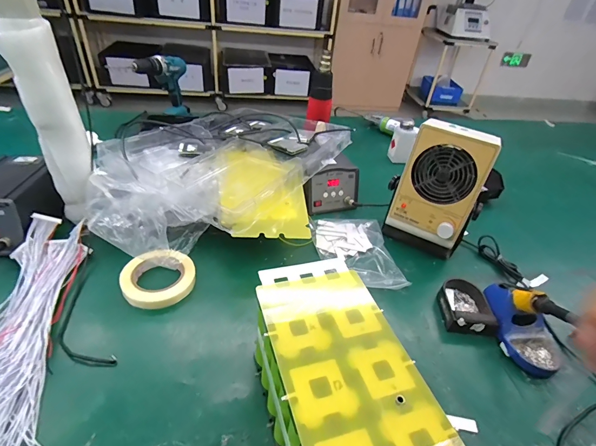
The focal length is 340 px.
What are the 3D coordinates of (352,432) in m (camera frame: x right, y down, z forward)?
(0.048, 0.184, 0.297)

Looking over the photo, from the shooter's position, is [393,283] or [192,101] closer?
[393,283]

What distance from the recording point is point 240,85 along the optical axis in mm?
2545

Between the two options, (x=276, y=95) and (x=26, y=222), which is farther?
(x=276, y=95)

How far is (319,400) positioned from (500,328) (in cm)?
37.8

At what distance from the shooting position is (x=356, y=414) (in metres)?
0.308

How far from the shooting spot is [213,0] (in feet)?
7.232

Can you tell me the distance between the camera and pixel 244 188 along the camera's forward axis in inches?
25.19

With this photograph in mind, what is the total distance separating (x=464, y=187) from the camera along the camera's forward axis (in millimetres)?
617

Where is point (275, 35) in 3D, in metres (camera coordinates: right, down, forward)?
(-0.169, -1.380, 2.487)

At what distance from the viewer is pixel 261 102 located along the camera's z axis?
2.662m

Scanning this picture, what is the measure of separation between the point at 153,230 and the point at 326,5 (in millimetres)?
2423

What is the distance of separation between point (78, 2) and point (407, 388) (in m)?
2.833

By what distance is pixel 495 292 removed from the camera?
580mm

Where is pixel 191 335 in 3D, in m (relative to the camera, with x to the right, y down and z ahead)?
(-0.163, 0.171, 0.514)

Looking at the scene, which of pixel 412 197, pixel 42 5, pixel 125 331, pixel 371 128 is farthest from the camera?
pixel 42 5

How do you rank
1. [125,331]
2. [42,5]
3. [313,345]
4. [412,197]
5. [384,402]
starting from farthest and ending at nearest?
[42,5] > [412,197] > [125,331] > [313,345] > [384,402]

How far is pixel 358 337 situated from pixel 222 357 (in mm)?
220

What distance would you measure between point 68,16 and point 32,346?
2551 mm

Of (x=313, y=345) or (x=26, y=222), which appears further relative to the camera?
(x=26, y=222)

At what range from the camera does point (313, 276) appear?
440 millimetres

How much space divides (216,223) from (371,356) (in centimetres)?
31.9

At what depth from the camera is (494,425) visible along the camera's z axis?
0.445m
